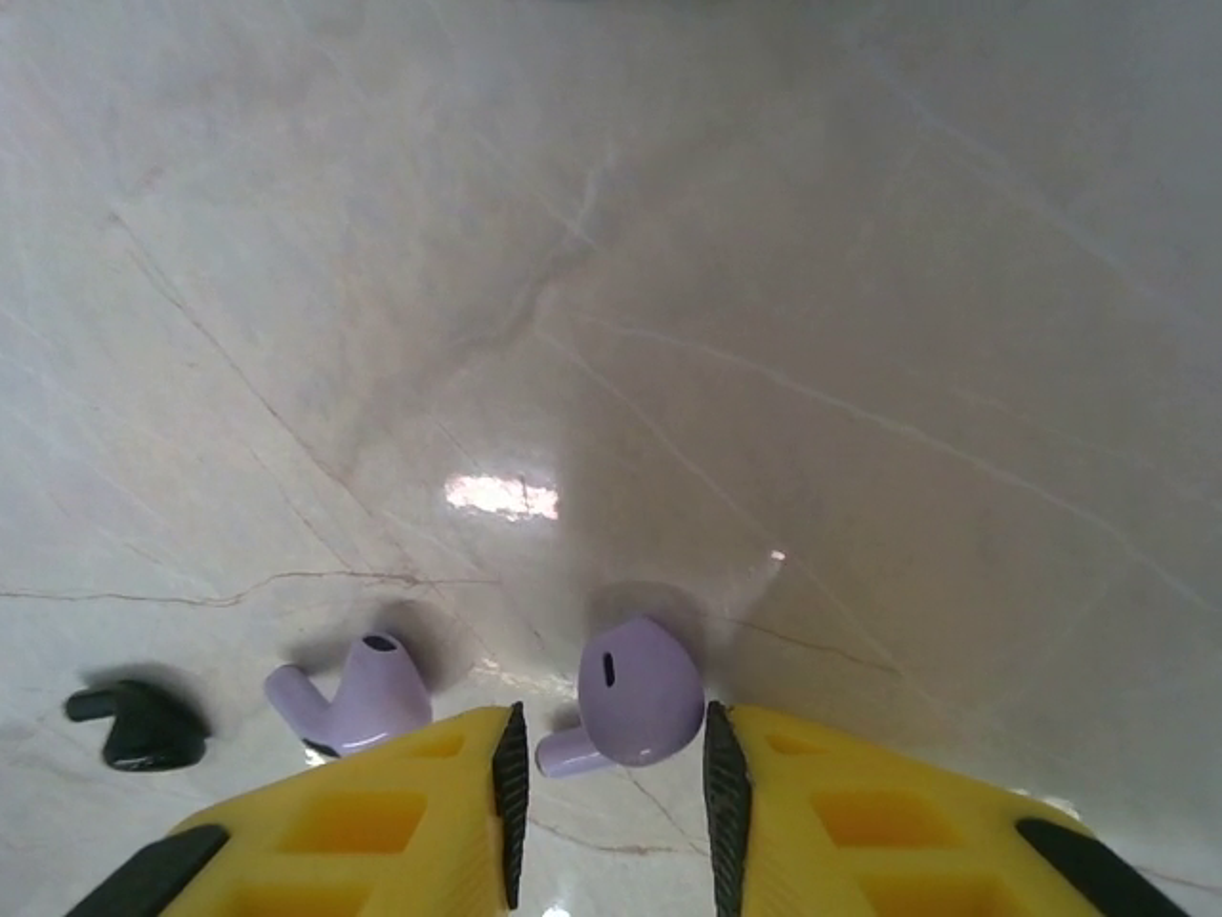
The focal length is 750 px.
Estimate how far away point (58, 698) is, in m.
0.16
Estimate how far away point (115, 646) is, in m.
0.14
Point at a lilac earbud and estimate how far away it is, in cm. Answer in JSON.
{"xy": [638, 679], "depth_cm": 8.7}
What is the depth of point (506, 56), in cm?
6.7
